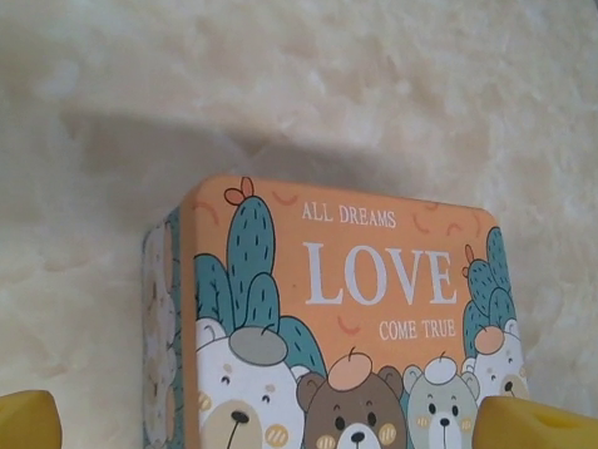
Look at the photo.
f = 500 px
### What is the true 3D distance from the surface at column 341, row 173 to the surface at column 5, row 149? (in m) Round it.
The straight-line distance between the surface at column 341, row 173 and the surface at column 5, row 149 is 0.19 m.

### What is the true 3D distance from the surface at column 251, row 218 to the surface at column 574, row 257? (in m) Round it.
The straight-line distance between the surface at column 251, row 218 and the surface at column 574, row 257 is 0.36 m.

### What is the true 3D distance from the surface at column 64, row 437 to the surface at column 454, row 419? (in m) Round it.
The straight-line distance between the surface at column 64, row 437 and the surface at column 454, row 419 is 0.17 m.

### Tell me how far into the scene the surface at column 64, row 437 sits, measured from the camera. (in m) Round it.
From where the picture was taken, the surface at column 64, row 437 is about 0.19 m away.

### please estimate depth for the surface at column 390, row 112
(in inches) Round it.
The depth of the surface at column 390, row 112 is 14 in.

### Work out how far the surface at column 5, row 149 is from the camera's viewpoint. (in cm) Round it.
From the viewpoint of this photo, the surface at column 5, row 149 is 21 cm away.

